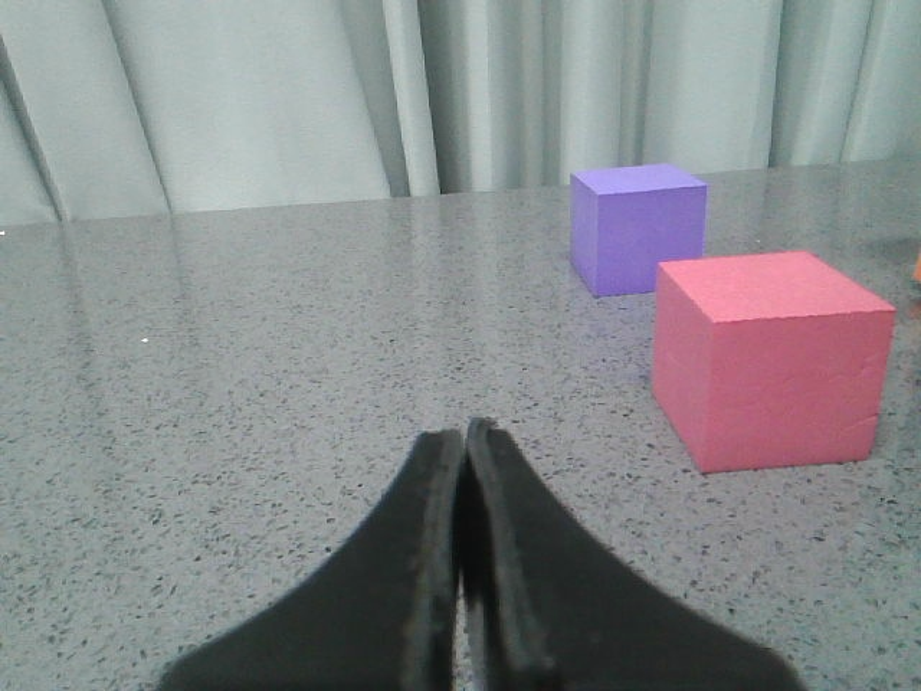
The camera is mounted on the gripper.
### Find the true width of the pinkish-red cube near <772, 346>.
84 mm.

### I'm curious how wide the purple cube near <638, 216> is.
76 mm.

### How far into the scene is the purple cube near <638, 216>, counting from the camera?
384 mm.

